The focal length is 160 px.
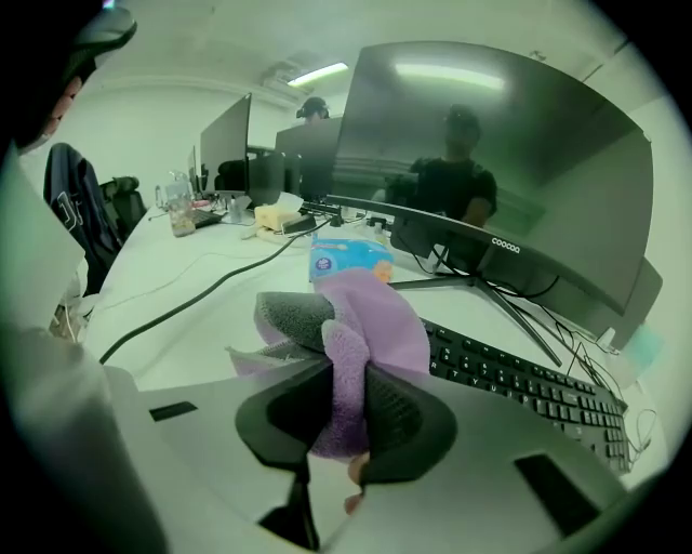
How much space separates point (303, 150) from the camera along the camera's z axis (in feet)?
2.287

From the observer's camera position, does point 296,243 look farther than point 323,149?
No

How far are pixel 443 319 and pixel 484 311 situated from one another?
9.9 centimetres

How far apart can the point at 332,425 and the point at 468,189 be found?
29.8 cm

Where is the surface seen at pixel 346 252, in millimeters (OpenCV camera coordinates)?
(-9, -41, 247)

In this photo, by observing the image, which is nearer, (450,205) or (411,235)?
(450,205)

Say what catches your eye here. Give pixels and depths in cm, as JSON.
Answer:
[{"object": "cloth", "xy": [378, 331], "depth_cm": 11.1}]

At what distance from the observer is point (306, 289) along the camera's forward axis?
23.5 centimetres

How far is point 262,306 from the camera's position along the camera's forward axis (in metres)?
0.112

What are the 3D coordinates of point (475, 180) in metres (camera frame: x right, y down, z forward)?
(0.168, -0.137, 0.174)

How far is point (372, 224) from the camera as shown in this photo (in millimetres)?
483

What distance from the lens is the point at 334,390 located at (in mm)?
94

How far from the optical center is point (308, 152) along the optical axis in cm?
68.5

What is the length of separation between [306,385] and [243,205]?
0.900 m

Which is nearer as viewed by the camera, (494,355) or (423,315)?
(494,355)

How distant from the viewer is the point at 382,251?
0.265 meters

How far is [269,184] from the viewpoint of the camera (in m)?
0.570

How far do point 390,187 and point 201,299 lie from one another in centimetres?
32.2
